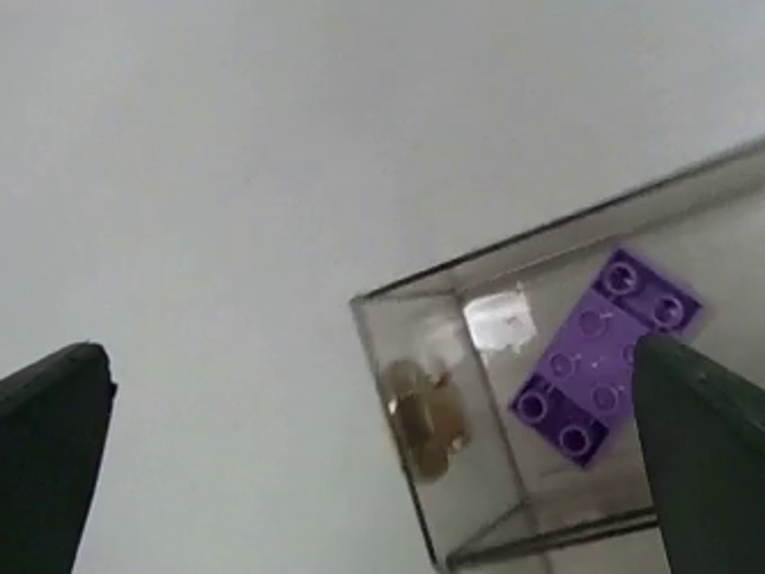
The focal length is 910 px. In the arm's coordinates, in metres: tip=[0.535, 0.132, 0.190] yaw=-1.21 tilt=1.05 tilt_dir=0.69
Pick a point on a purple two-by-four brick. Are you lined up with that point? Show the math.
Purple two-by-four brick: pixel (573, 400)
Where the gripper would land, going straight down: (616, 339)
Error right in the image ≈ -0.014 m
Error up in the image ≈ -0.018 m
Image right, in the arm's axes = (cos(yaw), sin(yaw)) = (cos(-1.21), sin(-1.21)) = (0.353, -0.936)
Image up, in the arm's axes = (-sin(yaw), cos(yaw)) = (0.936, 0.353)
Move = error right × image right + error up × image up = -0.014 × (0.353, -0.936) + (-0.018) × (0.936, 0.353) = (-0.022, 0.007) m
Target = tip + move = (0.535, 0.132) + (-0.022, 0.007) = (0.513, 0.139) m
Distance to move = √((-0.022)² + 0.007²) = 0.023 m
Lined up (within 0.02 m)? 0.023 ≥ 0.02, so no
